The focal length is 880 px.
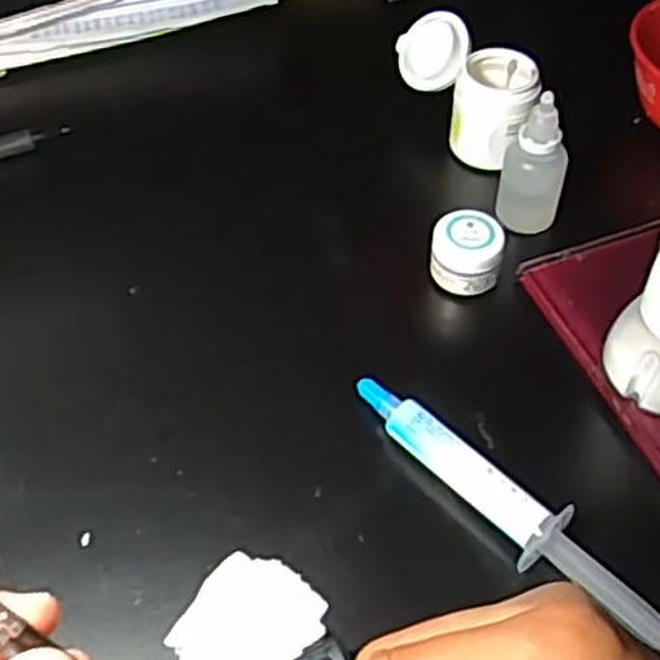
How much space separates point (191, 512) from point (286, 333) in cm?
9.2

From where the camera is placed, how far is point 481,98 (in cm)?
44.5

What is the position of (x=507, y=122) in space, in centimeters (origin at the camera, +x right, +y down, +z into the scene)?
(9.1, -10.6, 44.2)

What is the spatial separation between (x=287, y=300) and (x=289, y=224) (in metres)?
0.054

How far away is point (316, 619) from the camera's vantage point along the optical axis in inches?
12.33

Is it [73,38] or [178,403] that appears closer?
[178,403]

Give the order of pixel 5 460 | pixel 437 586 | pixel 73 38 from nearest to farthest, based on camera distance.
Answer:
1. pixel 437 586
2. pixel 5 460
3. pixel 73 38

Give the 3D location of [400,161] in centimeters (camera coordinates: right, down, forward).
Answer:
(4.0, -9.6, 49.7)

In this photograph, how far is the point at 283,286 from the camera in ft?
1.360

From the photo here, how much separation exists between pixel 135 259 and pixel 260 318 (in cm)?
7.5

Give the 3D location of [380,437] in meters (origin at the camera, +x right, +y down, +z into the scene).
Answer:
(0.021, 0.043, 0.363)

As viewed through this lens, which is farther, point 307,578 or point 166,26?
point 166,26

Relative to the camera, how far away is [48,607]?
20.2 centimetres

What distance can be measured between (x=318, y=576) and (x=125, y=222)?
214mm

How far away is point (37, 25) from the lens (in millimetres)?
515

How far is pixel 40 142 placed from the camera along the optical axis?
1.570 ft

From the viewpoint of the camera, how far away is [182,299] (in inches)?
16.25

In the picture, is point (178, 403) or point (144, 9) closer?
point (178, 403)

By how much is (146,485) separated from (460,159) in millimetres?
236

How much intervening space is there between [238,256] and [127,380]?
8.2 cm

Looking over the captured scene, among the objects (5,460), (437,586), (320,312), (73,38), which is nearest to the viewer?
(437,586)

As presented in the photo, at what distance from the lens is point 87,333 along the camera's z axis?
403mm

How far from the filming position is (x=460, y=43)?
0.453 m
